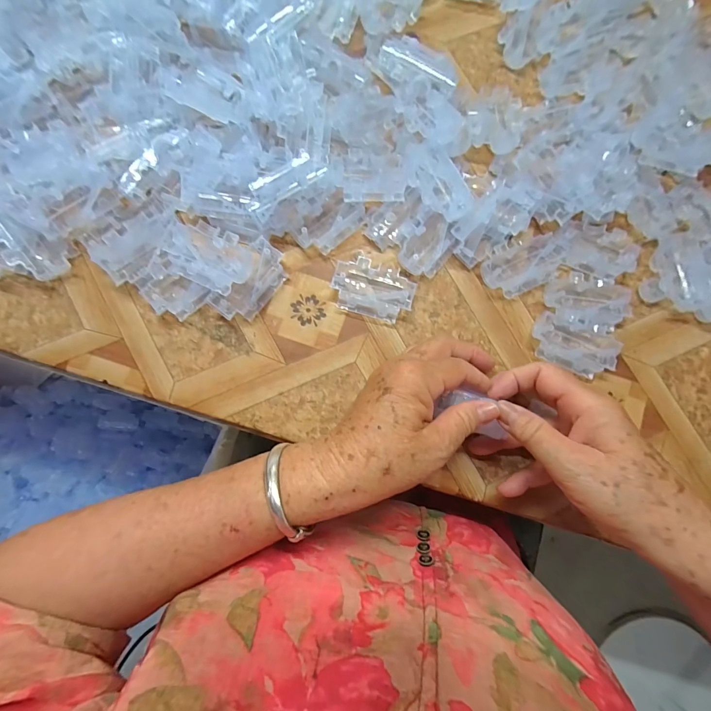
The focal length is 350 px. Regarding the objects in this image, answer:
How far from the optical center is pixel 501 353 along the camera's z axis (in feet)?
0.995

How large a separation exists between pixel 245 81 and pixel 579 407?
342 mm

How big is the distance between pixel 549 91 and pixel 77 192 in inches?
16.37

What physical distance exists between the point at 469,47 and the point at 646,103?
6.70 inches

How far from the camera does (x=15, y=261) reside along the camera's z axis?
0.269m

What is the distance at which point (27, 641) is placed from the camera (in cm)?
17.0

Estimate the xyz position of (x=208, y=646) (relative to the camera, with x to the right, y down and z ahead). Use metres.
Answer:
(-0.073, 0.144, 0.176)

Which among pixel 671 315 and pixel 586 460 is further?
pixel 671 315

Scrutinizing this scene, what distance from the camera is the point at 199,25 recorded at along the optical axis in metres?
0.314

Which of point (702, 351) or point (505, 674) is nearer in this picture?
point (505, 674)

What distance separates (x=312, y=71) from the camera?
299 mm

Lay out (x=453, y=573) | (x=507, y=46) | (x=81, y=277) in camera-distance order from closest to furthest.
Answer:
(x=453, y=573)
(x=81, y=277)
(x=507, y=46)

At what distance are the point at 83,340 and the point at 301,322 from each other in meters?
0.176

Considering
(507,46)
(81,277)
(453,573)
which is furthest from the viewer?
(507,46)

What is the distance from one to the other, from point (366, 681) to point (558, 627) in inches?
5.69

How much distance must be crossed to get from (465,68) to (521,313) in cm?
24.2

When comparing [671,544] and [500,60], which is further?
[500,60]

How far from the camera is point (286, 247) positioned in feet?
1.008

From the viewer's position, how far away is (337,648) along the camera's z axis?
193 mm

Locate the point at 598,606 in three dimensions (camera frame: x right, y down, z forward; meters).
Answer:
(0.728, 0.753, 1.063)

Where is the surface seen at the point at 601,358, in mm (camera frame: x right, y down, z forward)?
(208, 3, 301)

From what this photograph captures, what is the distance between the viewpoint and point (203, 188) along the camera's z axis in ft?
0.925

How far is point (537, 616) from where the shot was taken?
0.786 feet
